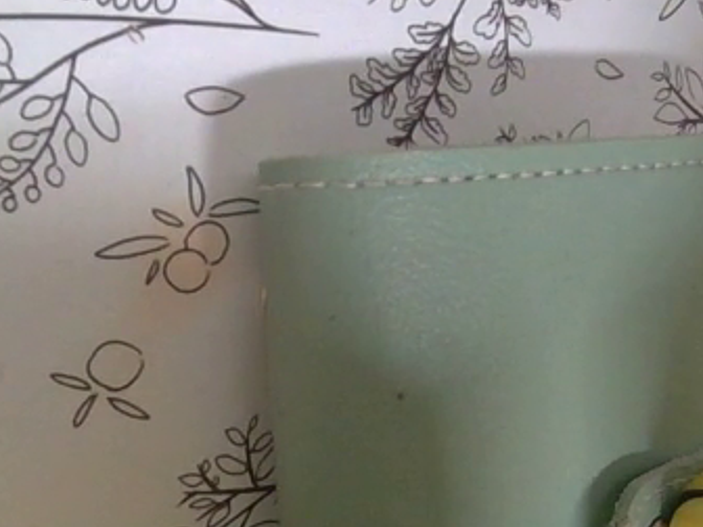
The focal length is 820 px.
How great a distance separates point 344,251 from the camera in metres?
0.081

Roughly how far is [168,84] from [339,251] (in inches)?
1.03

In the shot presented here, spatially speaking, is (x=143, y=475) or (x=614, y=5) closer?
(x=143, y=475)

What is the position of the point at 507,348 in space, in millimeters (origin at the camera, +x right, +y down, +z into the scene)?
(17, 10, 91)

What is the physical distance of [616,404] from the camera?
0.329ft

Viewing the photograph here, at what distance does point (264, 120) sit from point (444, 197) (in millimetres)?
23

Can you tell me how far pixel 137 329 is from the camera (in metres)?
0.087

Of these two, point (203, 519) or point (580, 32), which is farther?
point (580, 32)

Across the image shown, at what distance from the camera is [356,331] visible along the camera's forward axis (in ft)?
0.271

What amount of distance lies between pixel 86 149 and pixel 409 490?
0.049m

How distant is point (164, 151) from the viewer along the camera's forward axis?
8.8 centimetres

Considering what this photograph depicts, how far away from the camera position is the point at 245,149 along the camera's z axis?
0.092 metres

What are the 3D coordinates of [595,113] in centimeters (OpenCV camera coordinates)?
(3.5, -2.1, 12.0)

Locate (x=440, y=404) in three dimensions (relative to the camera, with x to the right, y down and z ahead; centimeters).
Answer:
(1.0, 1.5, 8.8)

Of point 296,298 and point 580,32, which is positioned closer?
point 296,298

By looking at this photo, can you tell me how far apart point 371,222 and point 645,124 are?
63 mm

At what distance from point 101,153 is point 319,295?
2.7cm

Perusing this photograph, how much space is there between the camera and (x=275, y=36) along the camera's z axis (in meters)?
0.093

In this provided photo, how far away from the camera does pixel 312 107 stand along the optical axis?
96mm

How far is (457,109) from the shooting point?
0.352 feet

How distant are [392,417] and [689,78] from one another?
80mm
